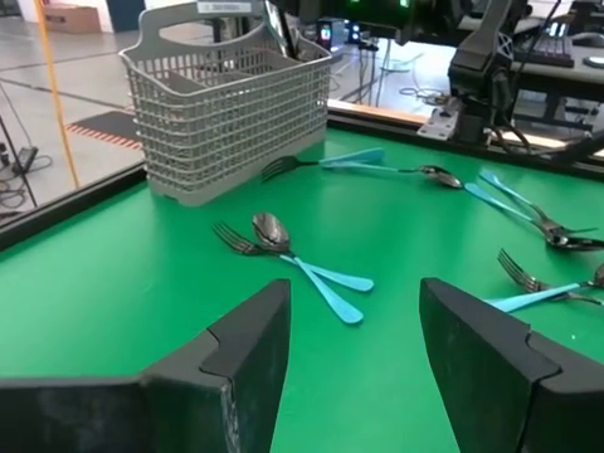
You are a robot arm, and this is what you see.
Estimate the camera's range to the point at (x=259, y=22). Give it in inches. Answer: The point at (x=259, y=22) sits about 24.3 inches away.
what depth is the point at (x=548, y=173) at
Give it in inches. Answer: 23.1 inches from the camera.
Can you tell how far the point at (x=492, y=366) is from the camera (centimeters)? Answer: It's roughly 6.9 centimeters from the lens.
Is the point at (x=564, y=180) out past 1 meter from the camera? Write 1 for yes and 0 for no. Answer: 0
